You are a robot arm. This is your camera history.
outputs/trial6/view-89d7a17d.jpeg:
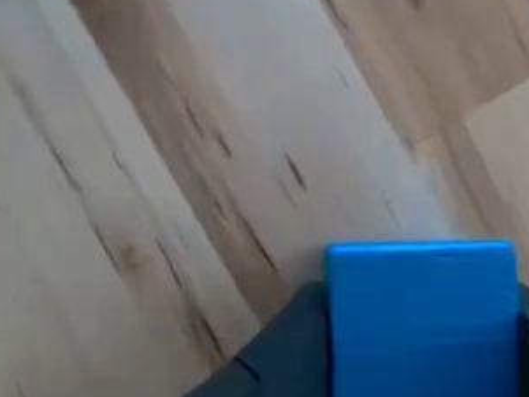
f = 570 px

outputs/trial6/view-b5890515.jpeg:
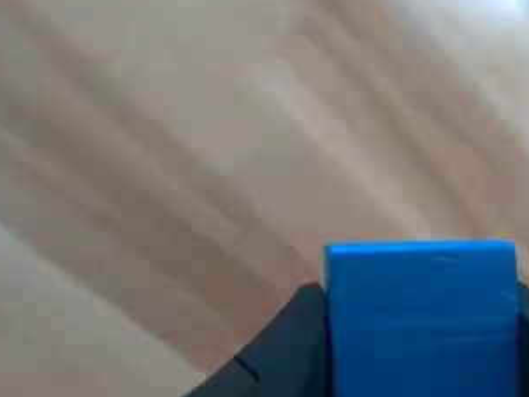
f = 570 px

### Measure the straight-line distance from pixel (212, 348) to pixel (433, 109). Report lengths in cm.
13.4 centimetres

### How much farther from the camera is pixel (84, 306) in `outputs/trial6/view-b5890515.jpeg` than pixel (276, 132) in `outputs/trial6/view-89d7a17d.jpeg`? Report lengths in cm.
6.2 centimetres

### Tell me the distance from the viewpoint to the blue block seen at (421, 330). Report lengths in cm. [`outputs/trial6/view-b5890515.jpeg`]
8.8 centimetres

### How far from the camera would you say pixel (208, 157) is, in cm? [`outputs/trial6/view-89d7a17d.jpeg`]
12.0 centimetres

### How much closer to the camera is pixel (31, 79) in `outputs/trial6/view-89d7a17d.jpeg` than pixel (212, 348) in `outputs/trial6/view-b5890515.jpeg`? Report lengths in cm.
7.1 centimetres

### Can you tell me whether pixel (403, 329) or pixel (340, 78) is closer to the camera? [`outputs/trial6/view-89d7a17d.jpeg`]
pixel (403, 329)

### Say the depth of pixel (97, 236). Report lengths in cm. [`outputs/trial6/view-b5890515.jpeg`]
18.6 centimetres

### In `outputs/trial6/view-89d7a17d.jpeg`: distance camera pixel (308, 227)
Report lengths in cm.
11.9 centimetres

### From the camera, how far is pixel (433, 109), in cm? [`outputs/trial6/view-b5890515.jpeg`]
23.9 centimetres

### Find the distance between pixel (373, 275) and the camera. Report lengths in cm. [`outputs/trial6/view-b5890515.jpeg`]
8.9 centimetres

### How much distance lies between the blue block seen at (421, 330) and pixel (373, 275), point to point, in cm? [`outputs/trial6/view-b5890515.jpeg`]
1.2 centimetres

